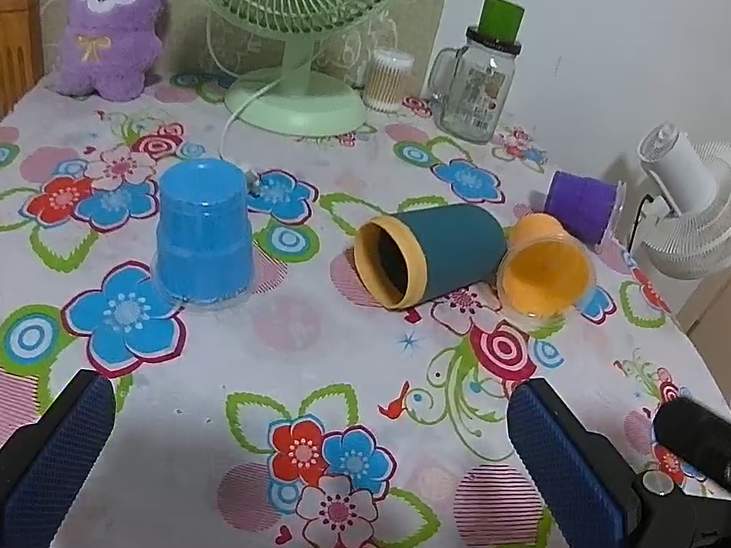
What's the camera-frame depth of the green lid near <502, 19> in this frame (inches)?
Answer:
I'd say 19.5 inches.
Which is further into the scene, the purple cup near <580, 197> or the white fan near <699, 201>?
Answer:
Probably the white fan.
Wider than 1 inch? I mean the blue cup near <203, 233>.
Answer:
yes
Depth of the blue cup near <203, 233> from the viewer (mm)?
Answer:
I'd estimate 274 millimetres.
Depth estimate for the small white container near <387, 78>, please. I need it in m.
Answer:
Roughly 0.589 metres from the viewpoint.
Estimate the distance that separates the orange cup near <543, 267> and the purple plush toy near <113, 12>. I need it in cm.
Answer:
Straight line: 51.8 centimetres.
